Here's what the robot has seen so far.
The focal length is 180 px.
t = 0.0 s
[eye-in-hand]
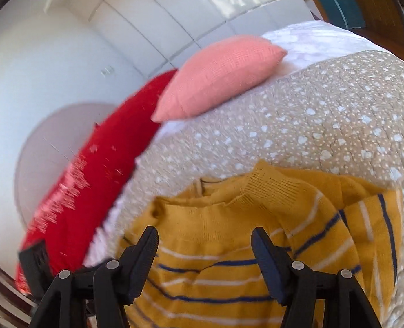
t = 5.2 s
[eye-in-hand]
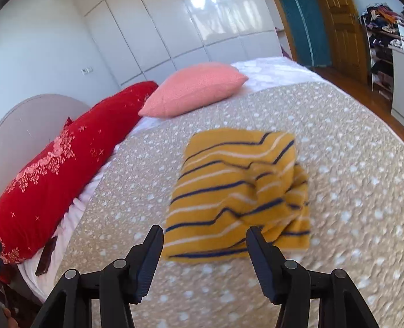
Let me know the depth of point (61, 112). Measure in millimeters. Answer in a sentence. The camera is 1249 mm from point (61, 112).
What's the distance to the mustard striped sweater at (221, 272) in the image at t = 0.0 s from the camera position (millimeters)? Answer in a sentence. It's about 166 mm away.
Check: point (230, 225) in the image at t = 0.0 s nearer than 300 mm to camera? yes
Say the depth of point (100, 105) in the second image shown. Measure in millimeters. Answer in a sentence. The depth is 786 mm.
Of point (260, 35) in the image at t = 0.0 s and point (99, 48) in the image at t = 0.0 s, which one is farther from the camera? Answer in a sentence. Point (99, 48) in the image at t = 0.0 s is the farther one.
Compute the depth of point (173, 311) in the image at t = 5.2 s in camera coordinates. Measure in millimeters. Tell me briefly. Looks like 168 mm.
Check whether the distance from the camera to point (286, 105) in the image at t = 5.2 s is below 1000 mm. yes
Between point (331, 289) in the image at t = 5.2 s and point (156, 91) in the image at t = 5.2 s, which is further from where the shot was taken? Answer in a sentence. It's point (156, 91) in the image at t = 5.2 s.
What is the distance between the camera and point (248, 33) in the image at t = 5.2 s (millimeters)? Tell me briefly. 1585 mm, roughly.
